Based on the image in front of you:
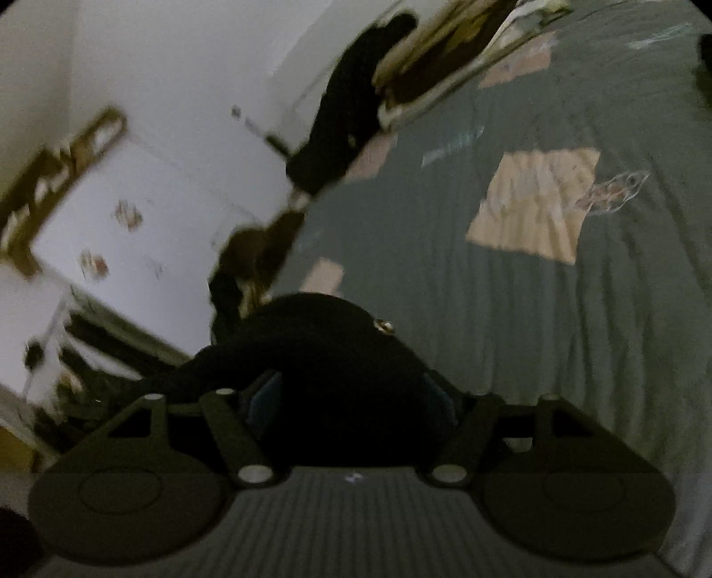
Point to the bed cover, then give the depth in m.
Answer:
(556, 334), 0.271 m

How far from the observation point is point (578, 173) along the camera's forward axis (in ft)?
1.06

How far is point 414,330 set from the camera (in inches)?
17.20

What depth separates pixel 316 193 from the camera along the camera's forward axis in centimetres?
127.5

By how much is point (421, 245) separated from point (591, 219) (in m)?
0.29

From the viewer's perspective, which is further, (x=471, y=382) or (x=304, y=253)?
(x=304, y=253)

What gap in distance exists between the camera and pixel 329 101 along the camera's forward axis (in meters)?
1.00

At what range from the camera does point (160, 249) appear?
1960 mm

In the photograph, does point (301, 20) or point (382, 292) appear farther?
point (301, 20)

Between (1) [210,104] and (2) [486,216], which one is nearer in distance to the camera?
(2) [486,216]

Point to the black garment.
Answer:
[329,351]

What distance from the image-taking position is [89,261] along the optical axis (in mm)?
1626

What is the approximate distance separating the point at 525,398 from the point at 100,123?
2.79 metres

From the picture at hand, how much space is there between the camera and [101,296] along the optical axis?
165.0 cm

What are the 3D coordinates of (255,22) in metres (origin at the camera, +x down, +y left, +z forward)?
(-1.297, 0.452, 1.098)

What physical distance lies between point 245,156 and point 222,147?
18.0cm

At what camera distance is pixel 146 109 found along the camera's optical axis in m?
1.66

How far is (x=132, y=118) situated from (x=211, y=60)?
0.93m

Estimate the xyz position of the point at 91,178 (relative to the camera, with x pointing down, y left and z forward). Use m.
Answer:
(-0.840, 1.828, 1.679)

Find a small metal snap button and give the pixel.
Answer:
[385,327]
